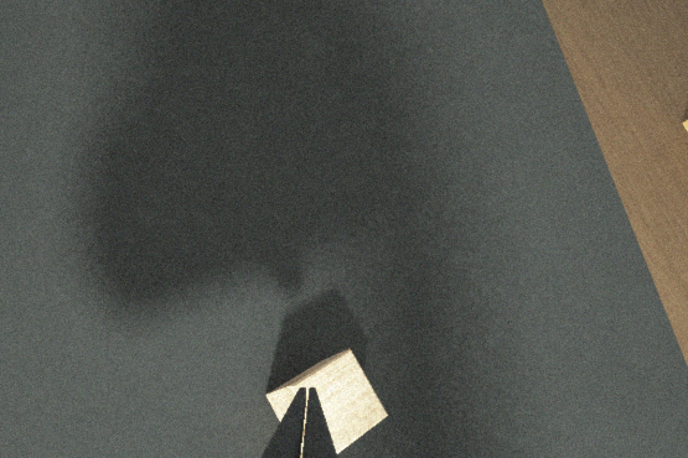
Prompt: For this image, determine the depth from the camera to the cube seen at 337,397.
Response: About 17.8 centimeters

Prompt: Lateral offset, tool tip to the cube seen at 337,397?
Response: Right by 1.0 centimeters

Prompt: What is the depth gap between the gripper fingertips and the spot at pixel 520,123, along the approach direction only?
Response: About 20.9 centimeters

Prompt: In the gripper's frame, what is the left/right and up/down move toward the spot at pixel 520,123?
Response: Right by 14.1 centimeters, up by 10.0 centimeters

